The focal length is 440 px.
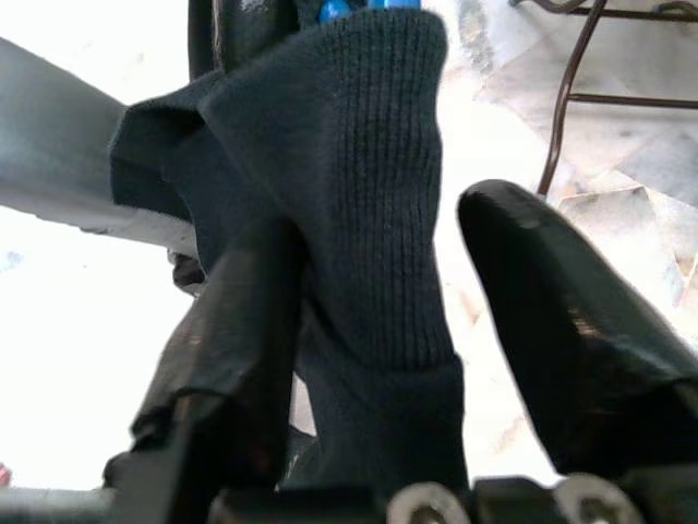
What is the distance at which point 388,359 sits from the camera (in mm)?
74

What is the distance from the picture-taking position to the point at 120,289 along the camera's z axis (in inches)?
31.93

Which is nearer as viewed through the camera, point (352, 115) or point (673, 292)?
point (352, 115)

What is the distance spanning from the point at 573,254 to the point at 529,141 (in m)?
0.993

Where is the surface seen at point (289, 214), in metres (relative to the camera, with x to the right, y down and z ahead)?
(-0.012, -0.008, 0.085)

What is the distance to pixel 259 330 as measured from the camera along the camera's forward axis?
63 mm

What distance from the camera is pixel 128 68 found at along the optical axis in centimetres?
98.4

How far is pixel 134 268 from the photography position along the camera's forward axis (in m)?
0.828

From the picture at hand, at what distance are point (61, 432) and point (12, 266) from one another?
331 mm

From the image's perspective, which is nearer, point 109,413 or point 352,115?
point 352,115

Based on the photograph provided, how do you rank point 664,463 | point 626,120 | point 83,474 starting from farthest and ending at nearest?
point 626,120 → point 83,474 → point 664,463

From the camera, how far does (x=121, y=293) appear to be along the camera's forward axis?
80.9cm

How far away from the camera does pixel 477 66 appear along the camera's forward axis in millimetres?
1025

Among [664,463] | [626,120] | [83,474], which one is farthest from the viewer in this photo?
[626,120]

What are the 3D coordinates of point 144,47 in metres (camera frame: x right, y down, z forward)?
(-0.484, -0.485, 1.006)

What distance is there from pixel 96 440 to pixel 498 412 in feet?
2.253

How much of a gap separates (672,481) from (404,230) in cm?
5.0

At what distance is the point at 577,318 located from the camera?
0.197 ft

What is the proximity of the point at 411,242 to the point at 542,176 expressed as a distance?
0.892m

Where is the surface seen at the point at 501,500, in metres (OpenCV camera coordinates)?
(0.020, 0.033, 0.058)

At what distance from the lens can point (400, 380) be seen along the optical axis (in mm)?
75

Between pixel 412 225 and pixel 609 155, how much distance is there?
1070 millimetres
